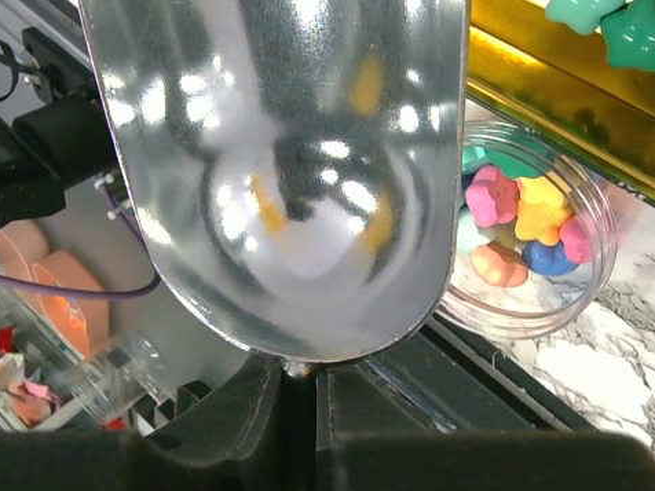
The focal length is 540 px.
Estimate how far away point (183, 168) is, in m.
0.09
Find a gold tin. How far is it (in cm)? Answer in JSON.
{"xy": [629, 123], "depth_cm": 17.7}
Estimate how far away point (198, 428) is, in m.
0.08
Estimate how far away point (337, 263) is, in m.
0.10
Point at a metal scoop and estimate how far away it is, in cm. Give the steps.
Position in the image: (280, 74)
Endpoints: (120, 154), (457, 154)
Span in pixels = 457 - 120 = 337 px
Real span ~ 5.6 cm
Depth = focal length * real span / span in pixels = 540 * 5.6 / 337 = 9.0 cm
